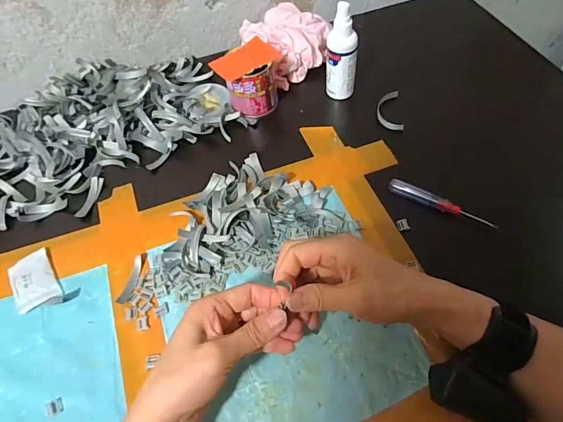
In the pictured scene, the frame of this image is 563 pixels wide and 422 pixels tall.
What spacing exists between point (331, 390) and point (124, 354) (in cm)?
19.3

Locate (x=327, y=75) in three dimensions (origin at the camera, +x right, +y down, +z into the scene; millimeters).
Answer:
(64, -186, 506)

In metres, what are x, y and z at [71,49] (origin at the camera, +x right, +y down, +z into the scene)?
(-0.290, -0.225, 0.535)

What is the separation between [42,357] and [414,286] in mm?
349

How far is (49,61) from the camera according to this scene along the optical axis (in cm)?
54.0

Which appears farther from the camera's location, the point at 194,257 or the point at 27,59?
the point at 27,59

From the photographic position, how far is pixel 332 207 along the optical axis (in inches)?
16.96

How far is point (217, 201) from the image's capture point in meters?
0.42

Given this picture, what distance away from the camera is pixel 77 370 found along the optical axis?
0.37m

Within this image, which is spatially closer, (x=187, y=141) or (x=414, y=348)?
(x=414, y=348)

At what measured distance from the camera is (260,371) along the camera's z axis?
1.156 feet

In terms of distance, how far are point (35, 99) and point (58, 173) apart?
0.493 ft

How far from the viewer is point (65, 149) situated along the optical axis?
500 mm

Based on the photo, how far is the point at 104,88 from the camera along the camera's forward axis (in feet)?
1.69

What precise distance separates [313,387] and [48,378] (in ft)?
0.80

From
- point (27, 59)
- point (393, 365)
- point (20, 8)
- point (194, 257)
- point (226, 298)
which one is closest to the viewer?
point (226, 298)

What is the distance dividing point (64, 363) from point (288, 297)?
232 mm

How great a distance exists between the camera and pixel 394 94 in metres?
0.51

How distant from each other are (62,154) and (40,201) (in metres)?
0.07

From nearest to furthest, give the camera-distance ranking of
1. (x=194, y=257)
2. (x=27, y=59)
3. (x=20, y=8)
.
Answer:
(x=194, y=257) → (x=20, y=8) → (x=27, y=59)

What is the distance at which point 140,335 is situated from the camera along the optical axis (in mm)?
376

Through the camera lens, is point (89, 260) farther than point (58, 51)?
No

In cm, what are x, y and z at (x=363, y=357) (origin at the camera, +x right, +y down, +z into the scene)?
(7.7, 13.5, 34.9)
